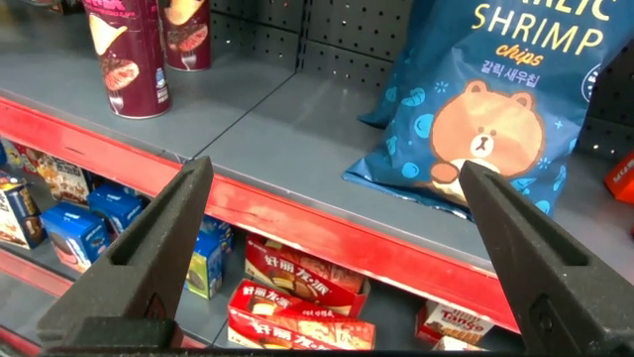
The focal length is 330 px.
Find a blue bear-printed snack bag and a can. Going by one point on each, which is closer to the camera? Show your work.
Blue bear-printed snack bag: at (498, 78), depth ≈ 25.8 cm
Can: at (124, 20), depth ≈ 29.3 cm
Compare the depths: 25.8 < 29.3
Closer to the camera: blue bear-printed snack bag
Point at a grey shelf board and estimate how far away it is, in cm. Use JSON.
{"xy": [287, 152], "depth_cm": 34.8}
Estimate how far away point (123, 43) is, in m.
0.303
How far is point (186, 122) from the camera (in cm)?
36.4
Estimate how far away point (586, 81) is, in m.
0.243
